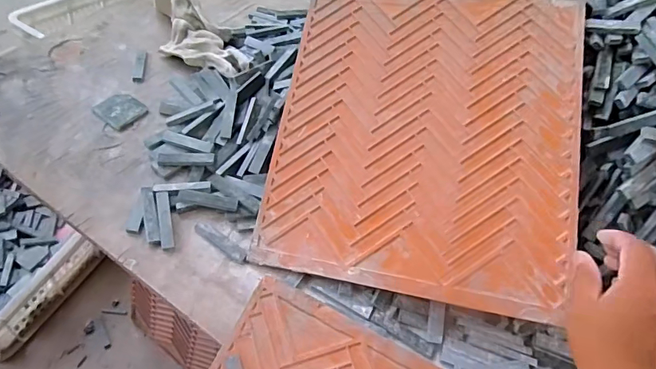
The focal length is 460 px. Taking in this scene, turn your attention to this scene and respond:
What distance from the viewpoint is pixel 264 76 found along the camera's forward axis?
550 mm

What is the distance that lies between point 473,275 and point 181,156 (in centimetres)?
32.2

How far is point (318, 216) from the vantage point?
467mm

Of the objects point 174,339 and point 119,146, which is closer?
point 119,146

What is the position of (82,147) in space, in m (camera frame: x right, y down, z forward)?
(-0.270, -0.040, 0.476)

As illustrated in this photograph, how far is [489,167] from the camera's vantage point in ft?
1.508

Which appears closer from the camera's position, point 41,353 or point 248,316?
point 248,316

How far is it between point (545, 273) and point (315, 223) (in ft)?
0.696

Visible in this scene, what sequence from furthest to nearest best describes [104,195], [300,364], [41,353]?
[41,353]
[104,195]
[300,364]

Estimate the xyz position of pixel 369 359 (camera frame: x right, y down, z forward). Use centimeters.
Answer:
(3.5, 15.6, 42.0)

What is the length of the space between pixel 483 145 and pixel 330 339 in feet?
0.783

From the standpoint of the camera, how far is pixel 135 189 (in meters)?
0.466

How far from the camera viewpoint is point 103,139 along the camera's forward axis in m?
0.488

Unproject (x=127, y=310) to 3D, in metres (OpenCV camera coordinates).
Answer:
(-0.369, 0.230, 0.814)

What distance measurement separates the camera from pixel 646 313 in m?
0.333

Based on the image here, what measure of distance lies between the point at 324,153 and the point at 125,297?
557mm

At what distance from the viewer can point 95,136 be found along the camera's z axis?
1.598ft

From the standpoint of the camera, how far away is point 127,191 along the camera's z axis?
46.3 cm

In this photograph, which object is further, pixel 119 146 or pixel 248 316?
pixel 119 146

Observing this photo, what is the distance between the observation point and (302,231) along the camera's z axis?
0.464 meters

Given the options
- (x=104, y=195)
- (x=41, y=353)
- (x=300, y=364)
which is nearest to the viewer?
(x=300, y=364)

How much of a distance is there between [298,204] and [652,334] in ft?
0.966

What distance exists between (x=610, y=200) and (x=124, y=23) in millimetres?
625
